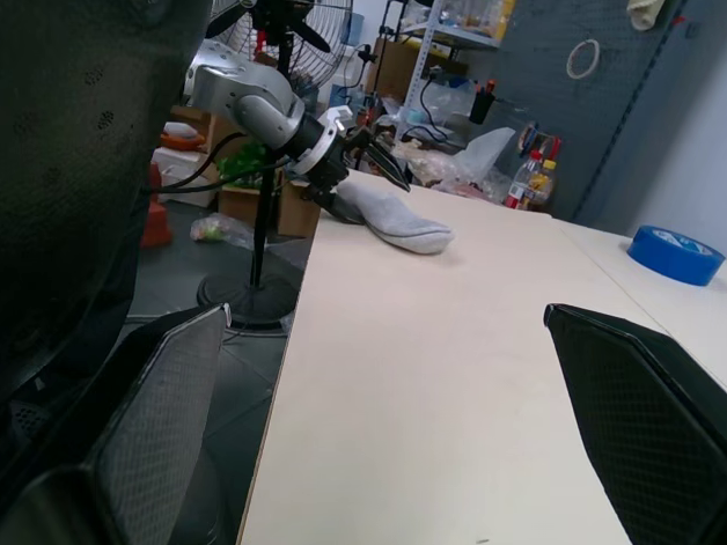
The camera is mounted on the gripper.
Work out whether the spot at (699, 459) or the spot at (628, 49) is the more distant one. Tell me briefly.
Answer: The spot at (628, 49) is further.
What distance separates the spot at (340, 365) from the spot at (632, 326)? Tell me briefly.
Answer: It's about 9.8 inches.
what depth is the spot at (180, 385) at
Tell me briefly.
Answer: Roughly 3.0 inches from the viewpoint.
Which is nearer in depth, the spot at (340, 365) or the spot at (632, 326)? Tell me briefly.
Answer: The closer one is the spot at (632, 326).
Would the spot at (636, 100) be farther from the viewpoint than the spot at (633, 484)? True or false?
Answer: true
The spot at (699, 459) is how far from the spot at (636, 100)? Tell me briefly.
Answer: Roughly 43.4 inches in a straight line.
